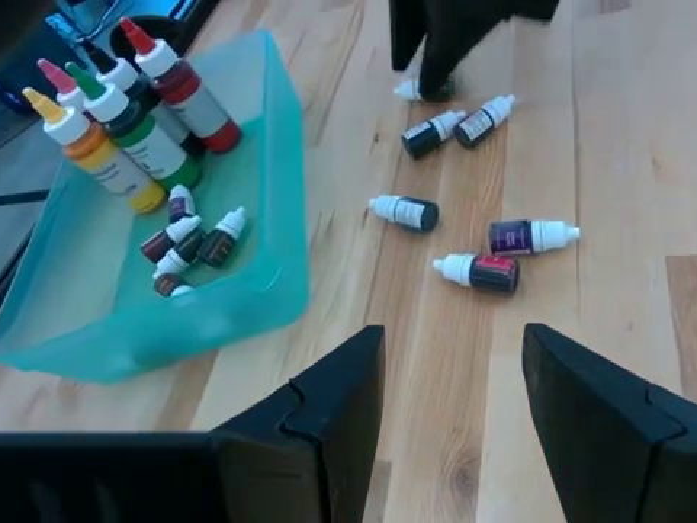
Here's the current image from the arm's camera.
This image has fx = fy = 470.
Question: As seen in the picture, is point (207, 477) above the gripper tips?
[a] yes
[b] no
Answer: b

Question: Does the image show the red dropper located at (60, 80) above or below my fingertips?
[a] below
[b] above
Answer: b

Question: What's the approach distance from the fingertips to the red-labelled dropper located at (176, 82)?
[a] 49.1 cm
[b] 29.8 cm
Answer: b

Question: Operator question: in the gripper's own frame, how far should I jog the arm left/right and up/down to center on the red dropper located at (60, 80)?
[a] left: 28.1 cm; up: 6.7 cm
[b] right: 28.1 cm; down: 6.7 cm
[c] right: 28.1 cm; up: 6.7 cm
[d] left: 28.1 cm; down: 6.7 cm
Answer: a

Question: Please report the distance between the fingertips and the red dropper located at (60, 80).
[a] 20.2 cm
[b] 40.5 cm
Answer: b

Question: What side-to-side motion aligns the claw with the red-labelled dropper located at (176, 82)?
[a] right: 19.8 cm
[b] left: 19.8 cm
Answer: b

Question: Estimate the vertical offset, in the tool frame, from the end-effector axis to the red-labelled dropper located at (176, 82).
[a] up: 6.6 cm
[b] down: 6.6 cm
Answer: a

